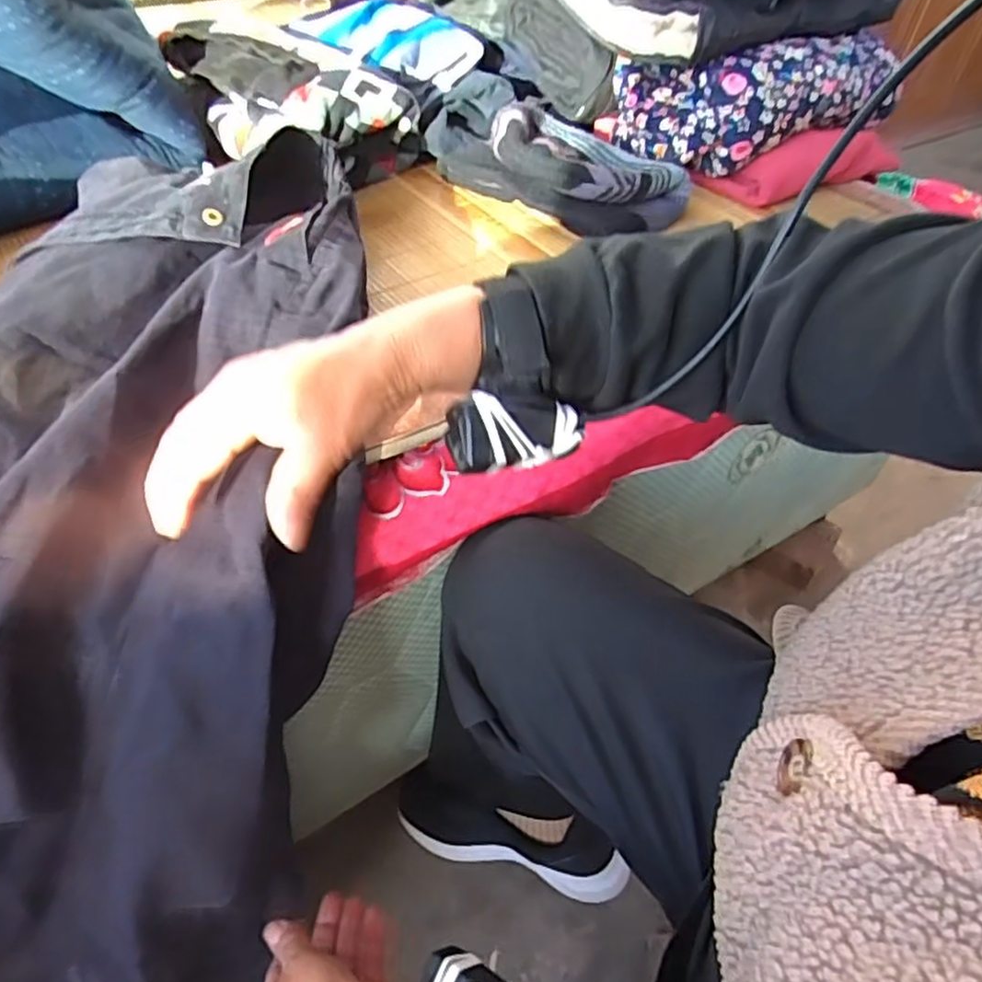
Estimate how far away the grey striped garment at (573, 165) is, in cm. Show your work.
Opposite edges: (437, 113), (684, 213)
Physical size ≈ 27.2 cm
Apparent size = √((684 − 437)² + (213 − 113)²) = 266 px
Focal length ≈ 690 px
Depth = focal length × physical size / apparent size = 690 × 27.2 / 266 = 70.6 cm
